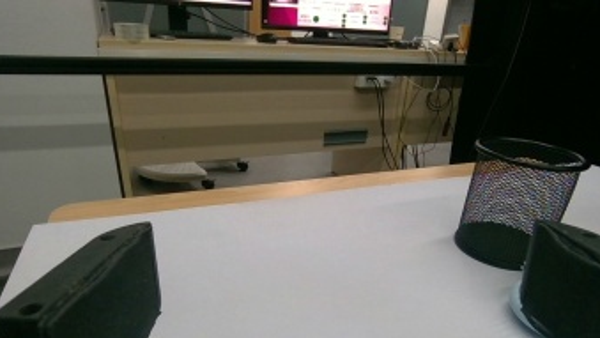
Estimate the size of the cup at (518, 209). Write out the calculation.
True size ≈ 12.4 cm
Edge pixels: (505, 268), (535, 142)
Size in the image = √((535 - 505)² + (268 - 142)²) = 130 px
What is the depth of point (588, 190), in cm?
53.3
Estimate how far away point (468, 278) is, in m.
0.324
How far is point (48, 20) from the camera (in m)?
1.107
